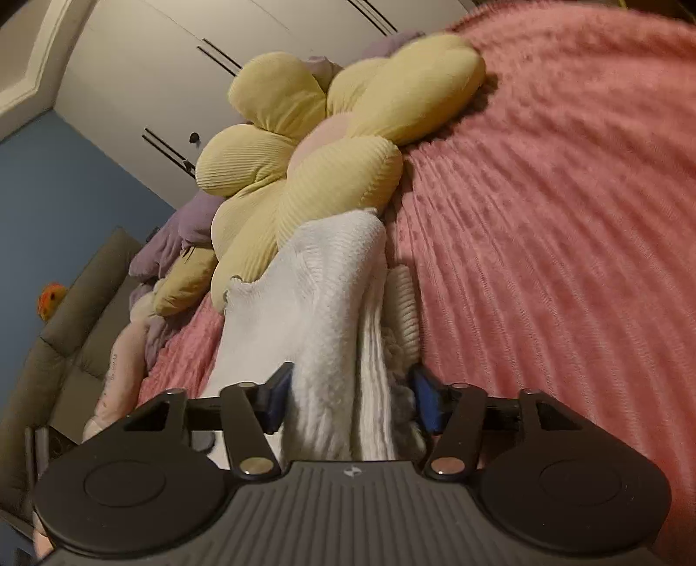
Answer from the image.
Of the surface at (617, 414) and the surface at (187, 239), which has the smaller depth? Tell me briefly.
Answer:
Looks like the surface at (617, 414).
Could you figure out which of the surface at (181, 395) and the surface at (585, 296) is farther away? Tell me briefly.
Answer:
The surface at (585, 296), I'd say.
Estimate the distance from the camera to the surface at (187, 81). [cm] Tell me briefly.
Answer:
Roughly 158.4 centimeters from the viewpoint.
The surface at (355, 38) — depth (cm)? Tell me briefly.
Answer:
About 141.7 centimeters.
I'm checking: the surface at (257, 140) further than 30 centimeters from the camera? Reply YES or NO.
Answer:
YES
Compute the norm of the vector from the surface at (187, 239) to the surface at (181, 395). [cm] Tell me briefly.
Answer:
Around 77.1 centimeters.
